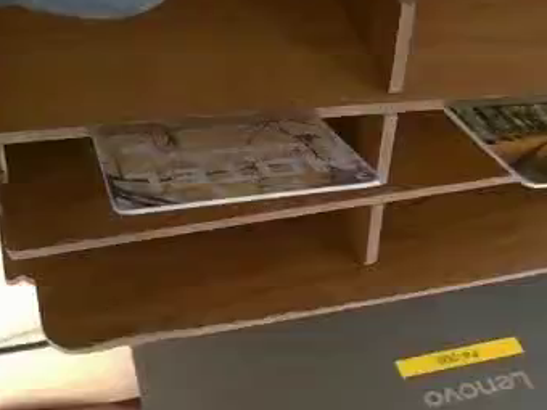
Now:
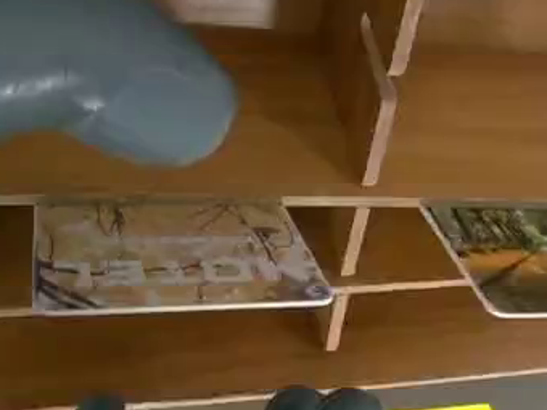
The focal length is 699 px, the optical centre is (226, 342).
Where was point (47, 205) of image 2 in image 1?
[104, 134]
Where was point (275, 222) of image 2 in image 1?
[315, 130]
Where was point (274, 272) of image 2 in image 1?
[323, 166]
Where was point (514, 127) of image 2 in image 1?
[521, 31]
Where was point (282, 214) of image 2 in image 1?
[319, 124]
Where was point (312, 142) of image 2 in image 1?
[338, 59]
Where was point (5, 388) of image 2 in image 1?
[70, 323]
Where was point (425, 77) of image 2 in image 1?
out of view
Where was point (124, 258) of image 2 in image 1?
[185, 167]
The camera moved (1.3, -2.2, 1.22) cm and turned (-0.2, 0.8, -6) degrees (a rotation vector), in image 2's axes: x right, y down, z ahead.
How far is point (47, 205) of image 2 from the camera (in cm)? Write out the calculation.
Same point in image 1: (104, 134)
Lens distortion: small
Without the rotation = (104, 134) rotated by (0.2, -0.8, 6) degrees = (116, 119)
Disparity in y = 119 − 205 = -86 px
Pixels from centre = 119 − 342 = -223 px
Depth = (focal length × move down − pixels from centre × move ahead) ÷ disparity = (699 × (-2.2) − (-223) × 1.22) ÷ (-86) = (-1537.8 − (-272.06)) ÷ (-86) = -1265.74 ÷ (-86) = 14.7 cm
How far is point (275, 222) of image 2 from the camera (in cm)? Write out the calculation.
Same point in image 1: (315, 130)
Lens distortion: small
Without the rotation = (315, 130) rotated by (0.2, -0.8, 6) degrees = (327, 138)
Disparity in y = 138 − 222 = -84 px
Pixels from centre = 138 − 342 = -204 px
Depth = (focal length × move down − pixels from centre × move ahead) ÷ disparity = (699 × (-2.2) − (-204) × 1.22) ÷ (-84) = (-1537.8 − (-248.88)) ÷ (-84) = -1288.92 ÷ (-84) = 15.3 cm
